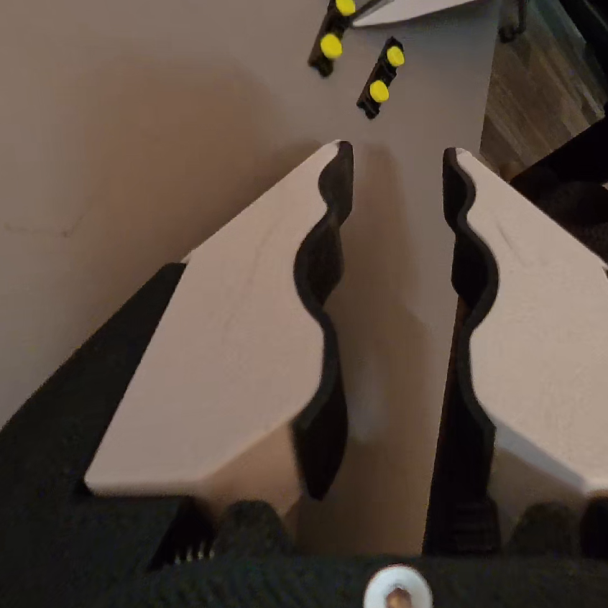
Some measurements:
Measured in 3D, the distance from the spot at (122, 15) to the spot at (439, 167) is 136 millimeters.
The spot at (247, 138) sits 167 millimeters from the camera.
Going straight from the spot at (325, 45) to the spot at (247, 138) covers 51 millimeters.
From the lens, the spot at (498, 143) is about 1823 millimeters away.
Seen from the camera, of the spot at (122, 15) and the spot at (560, 538) the further one is the spot at (122, 15).
